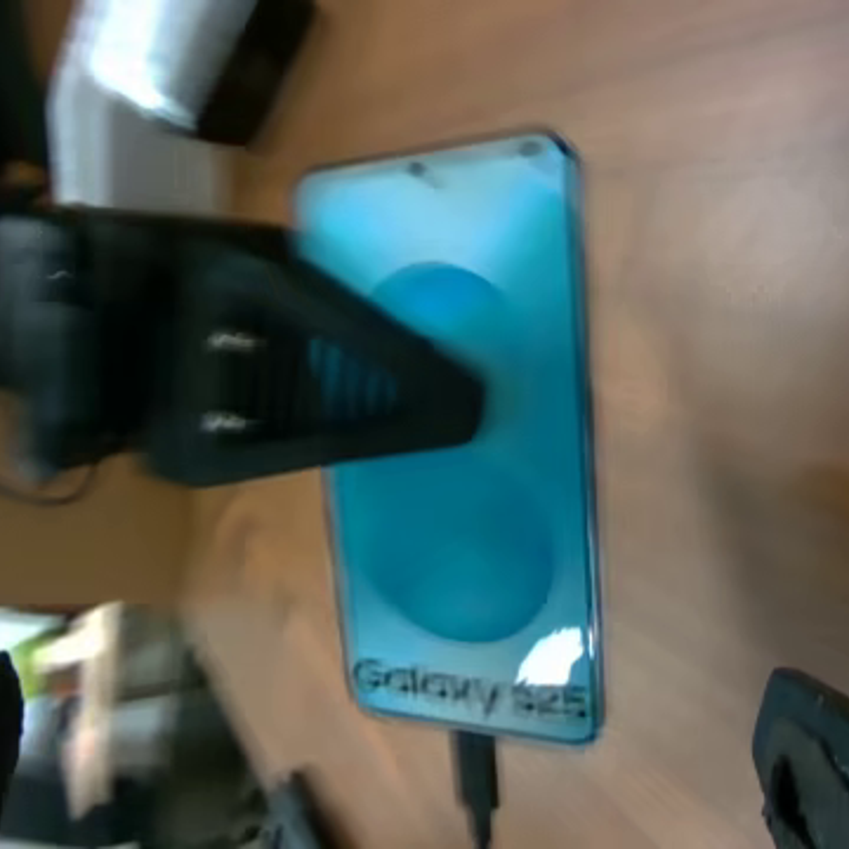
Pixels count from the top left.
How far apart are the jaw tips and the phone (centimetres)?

10.9 centimetres.

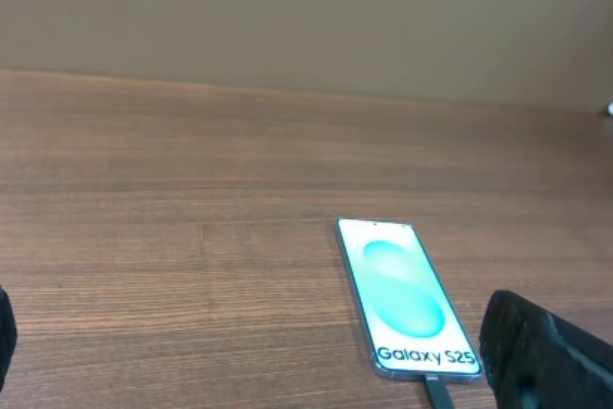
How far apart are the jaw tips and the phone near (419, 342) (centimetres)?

25.9 centimetres.

